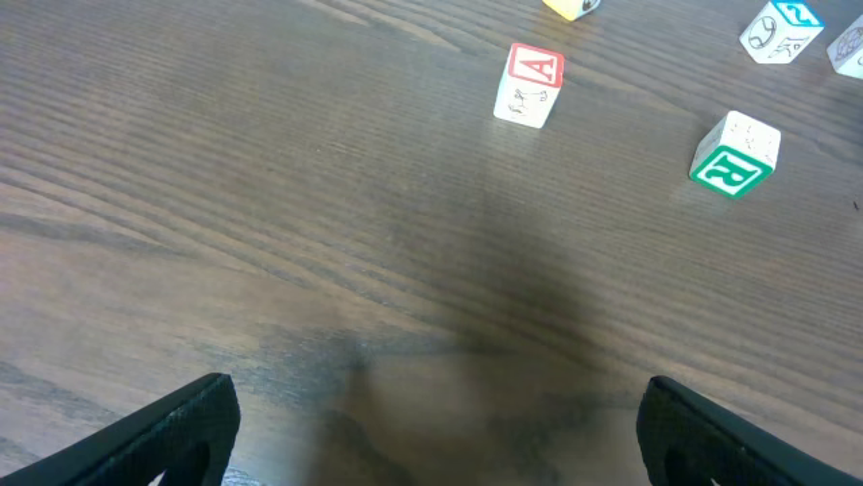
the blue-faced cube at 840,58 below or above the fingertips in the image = above
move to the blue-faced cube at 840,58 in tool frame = right: 0.302 m / up: 0.054 m / forward: 0.282 m
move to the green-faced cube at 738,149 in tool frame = right: 0.158 m / up: 0.017 m / forward: 0.154 m
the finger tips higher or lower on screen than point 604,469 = higher
